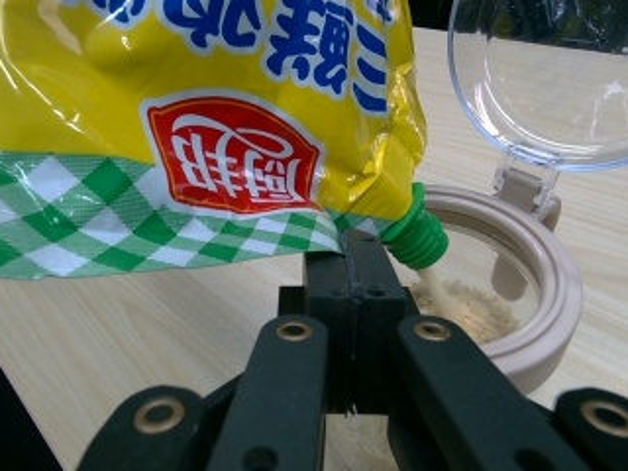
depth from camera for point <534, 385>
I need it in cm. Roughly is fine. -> around 11 cm
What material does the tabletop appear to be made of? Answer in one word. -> Wood
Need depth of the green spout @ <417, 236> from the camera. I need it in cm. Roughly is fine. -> around 12 cm
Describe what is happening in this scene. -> A dark gripper is holding a yellow bag with a green and white checkered band, tipped upside down. Pale granules are pouring from its green spout into a round container with a clear lid flipped open. Everything is above a light wood-grain tabletop.
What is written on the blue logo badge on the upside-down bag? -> The logo badge on the bag is red, not blue, and it has white Chinese characters on it.
